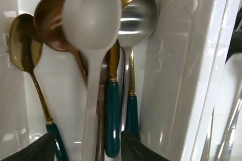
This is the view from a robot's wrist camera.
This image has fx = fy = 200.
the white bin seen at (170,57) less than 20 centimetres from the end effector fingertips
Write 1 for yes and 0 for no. 1
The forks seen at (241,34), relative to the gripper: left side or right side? right
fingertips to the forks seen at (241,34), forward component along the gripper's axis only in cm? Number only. 8.7
